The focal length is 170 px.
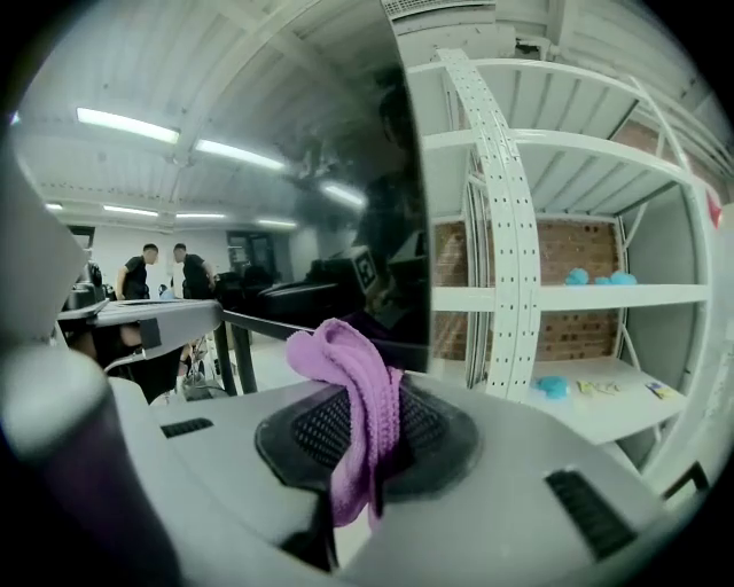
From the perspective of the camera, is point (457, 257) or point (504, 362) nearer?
point (504, 362)

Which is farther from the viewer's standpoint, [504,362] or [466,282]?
[466,282]

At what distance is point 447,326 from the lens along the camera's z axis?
1.00 m

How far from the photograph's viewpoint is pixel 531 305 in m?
0.31

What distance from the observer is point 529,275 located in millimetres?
312

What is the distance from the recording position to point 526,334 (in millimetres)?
316

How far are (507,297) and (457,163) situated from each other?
0.43 metres

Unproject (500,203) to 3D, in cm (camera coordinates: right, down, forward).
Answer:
(30.9, -21.1, 32.6)

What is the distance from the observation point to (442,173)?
0.51 meters

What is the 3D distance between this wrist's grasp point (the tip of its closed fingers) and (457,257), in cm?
105.7

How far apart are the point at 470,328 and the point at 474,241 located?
1.610ft

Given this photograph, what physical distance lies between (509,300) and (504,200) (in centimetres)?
24.0

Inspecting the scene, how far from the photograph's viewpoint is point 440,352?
3.348ft

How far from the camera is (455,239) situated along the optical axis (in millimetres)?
972

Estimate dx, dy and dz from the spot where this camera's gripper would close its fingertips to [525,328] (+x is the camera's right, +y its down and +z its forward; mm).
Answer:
(368, 31, 211)

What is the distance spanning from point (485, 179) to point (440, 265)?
0.71m

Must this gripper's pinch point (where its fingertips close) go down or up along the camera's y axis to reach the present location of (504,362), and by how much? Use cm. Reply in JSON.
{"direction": "down", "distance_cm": 11.6}

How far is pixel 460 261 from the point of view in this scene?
97.3 cm

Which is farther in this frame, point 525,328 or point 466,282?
point 466,282

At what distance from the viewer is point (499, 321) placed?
34.2 cm

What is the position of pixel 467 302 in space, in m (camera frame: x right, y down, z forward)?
(0.231, 0.023, 0.379)

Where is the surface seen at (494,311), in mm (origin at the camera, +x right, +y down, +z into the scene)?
(288, 44, 348)

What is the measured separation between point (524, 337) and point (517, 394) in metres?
0.15

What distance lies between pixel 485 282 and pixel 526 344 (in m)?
0.61
